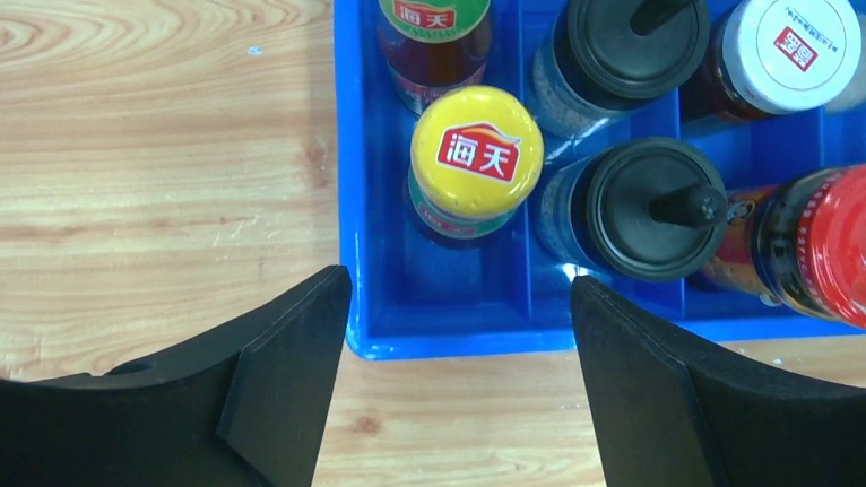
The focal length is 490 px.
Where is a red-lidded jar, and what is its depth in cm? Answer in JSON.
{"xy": [823, 252], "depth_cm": 18.1}
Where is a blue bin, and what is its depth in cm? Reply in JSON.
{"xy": [447, 303], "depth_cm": 31.1}
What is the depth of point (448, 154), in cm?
11.3
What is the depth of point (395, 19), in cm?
16.6
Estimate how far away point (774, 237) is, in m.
0.203
